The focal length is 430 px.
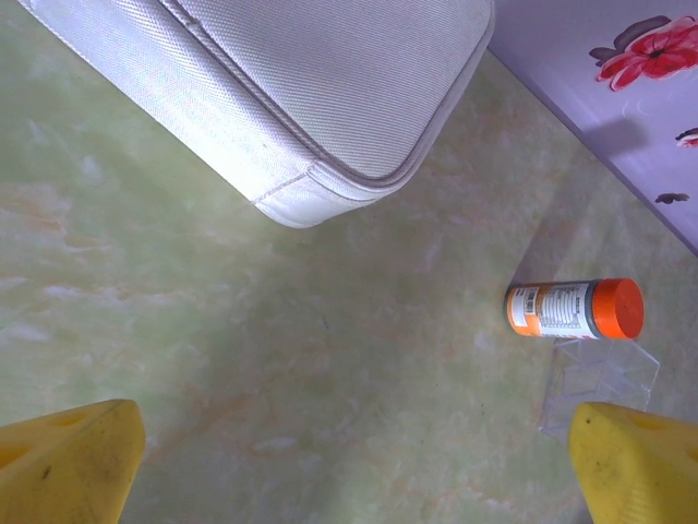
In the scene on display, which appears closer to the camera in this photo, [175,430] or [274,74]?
[274,74]

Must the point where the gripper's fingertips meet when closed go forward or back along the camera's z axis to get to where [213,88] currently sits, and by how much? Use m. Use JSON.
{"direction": "forward", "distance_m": 0.111}

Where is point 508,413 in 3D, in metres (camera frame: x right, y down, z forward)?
(0.158, 0.150, 0.422)

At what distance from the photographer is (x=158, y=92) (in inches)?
9.21

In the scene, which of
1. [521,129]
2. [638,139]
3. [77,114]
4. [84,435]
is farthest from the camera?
[638,139]

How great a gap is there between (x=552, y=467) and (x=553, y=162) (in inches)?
13.71

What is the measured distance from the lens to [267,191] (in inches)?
10.41

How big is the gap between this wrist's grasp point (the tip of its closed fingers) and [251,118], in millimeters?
162

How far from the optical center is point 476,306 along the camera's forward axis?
1.352 feet

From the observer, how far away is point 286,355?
297mm

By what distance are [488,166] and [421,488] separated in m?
0.313

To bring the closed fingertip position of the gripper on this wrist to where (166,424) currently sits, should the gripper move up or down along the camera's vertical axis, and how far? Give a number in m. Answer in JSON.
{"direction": "down", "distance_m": 0.065}

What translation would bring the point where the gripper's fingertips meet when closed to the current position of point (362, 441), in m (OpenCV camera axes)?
(0.009, 0.106, 0.228)

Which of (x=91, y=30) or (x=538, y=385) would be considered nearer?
(x=91, y=30)

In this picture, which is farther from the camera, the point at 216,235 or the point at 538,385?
the point at 538,385

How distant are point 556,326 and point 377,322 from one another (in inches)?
6.81

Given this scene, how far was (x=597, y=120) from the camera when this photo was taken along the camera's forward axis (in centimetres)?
55.1

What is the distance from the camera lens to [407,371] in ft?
1.167

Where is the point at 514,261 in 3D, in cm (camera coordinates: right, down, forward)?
(17.5, 0.0, 45.3)

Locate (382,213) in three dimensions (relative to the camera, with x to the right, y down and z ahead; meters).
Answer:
(0.028, -0.040, 0.359)

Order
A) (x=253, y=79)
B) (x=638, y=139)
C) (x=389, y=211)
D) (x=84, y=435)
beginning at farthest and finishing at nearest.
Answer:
(x=638, y=139) > (x=389, y=211) > (x=253, y=79) > (x=84, y=435)

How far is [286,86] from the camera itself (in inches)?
8.44

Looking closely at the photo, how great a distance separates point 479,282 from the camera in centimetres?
41.8

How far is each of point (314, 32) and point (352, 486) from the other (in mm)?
302

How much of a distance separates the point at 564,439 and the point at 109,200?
1.618 feet

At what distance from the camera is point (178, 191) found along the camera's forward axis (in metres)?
0.268

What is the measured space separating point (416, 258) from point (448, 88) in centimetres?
14.5
